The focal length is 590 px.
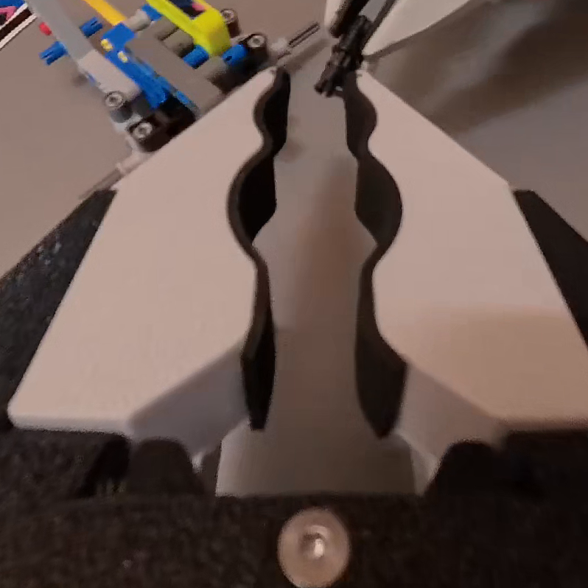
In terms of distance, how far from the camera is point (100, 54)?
0.197 m

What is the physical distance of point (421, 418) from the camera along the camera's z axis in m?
0.075

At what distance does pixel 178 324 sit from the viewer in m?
0.078

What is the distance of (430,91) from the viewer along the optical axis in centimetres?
20.4

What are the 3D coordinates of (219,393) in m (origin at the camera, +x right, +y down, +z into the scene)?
(-0.008, 0.010, 0.074)

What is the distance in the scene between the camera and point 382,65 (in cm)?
20.8

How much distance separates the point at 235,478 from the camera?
0.172 m

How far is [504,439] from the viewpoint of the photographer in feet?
0.223

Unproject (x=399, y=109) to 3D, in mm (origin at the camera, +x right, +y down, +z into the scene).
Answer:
(21, -37, 111)

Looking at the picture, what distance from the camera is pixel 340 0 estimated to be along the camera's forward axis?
0.135m

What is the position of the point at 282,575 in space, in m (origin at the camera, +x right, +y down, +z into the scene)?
(-0.001, 0.022, 0.056)

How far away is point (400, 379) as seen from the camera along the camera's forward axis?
74 mm
